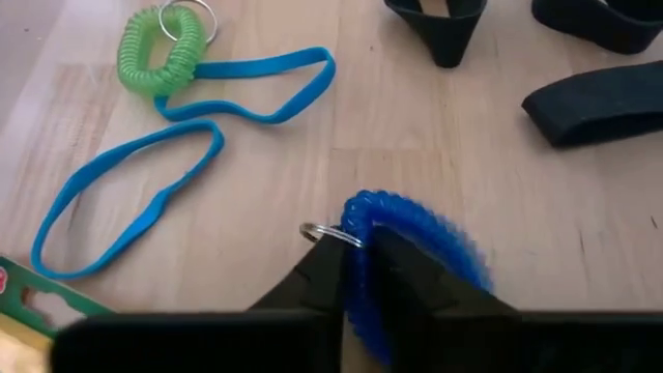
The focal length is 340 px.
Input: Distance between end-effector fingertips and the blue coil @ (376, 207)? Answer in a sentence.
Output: From the end effector fingertips to the blue coil @ (376, 207) it is 1.3 cm.
